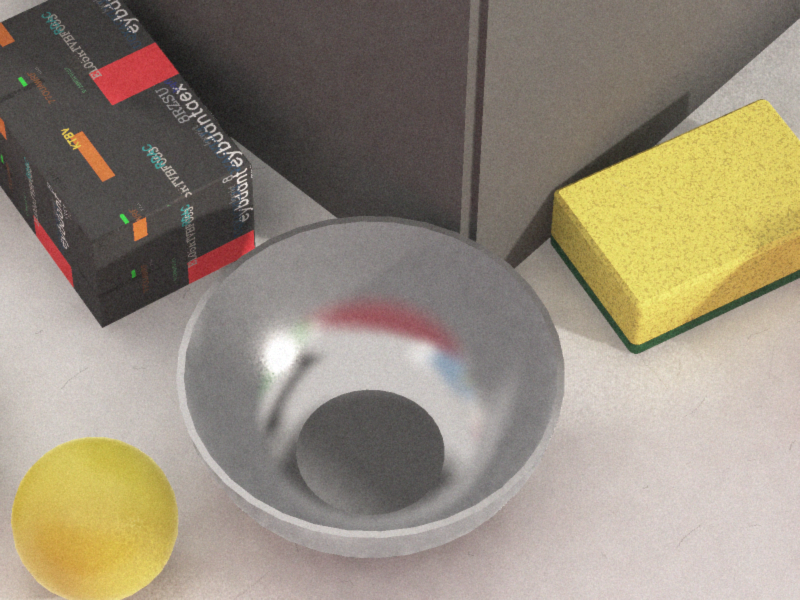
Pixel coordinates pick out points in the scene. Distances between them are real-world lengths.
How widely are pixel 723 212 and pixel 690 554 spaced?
0.154 metres

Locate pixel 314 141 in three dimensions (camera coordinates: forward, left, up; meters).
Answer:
(1.355, 0.037, 0.069)

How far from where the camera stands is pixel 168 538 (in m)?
1.242

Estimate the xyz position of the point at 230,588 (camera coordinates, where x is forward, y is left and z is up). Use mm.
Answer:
(1276, 69, -117)

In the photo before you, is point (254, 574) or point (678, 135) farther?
point (678, 135)

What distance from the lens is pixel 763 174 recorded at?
1355mm

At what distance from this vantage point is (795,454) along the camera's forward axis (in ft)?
4.318

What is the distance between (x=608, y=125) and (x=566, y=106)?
0.051 meters

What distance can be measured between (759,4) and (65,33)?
0.311 meters

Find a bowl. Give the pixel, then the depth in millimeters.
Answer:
[370, 384], 1329 millimeters

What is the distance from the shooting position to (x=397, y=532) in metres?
1.217

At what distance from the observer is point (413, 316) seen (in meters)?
1.327

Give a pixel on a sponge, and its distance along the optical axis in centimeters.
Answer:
(686, 226), 133.9 centimeters

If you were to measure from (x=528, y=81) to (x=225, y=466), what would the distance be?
0.653 ft

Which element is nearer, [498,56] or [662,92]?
[498,56]

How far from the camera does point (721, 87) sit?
4.694 feet

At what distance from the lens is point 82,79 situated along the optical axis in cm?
134.8

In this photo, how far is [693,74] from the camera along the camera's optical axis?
4.581 ft
